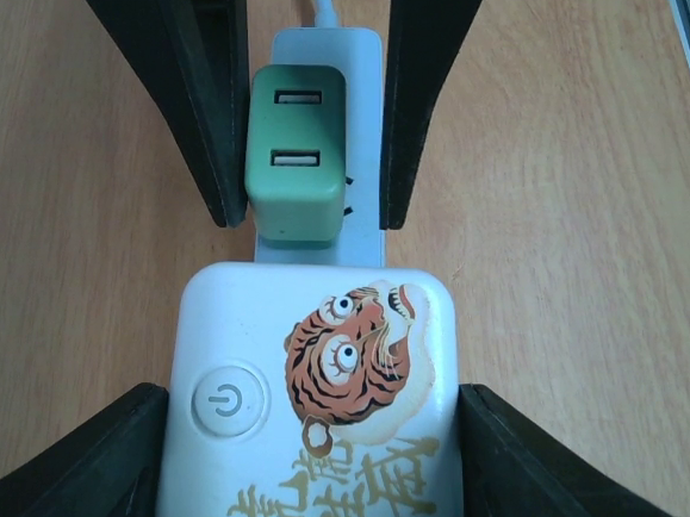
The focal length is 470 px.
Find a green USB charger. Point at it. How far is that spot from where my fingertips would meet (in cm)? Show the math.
Where the fingertips would meet: at (311, 410), depth ≈ 9.5 cm
Green USB charger: at (297, 112), depth ≈ 11.8 cm
Ahead = object depth − fingertip depth = 11.8 − 9.5 = 2.3 cm
Right of the fingertips ≈ -0.3 cm
Down from the fingertips ≈ -6.8 cm
Distance = √(ahead² + right² + down²) = √(2.3² + (-0.3)² + (-6.8)²) = 7.2 cm
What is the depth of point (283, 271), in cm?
9.6
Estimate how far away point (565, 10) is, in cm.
21.8
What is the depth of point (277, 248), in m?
0.145
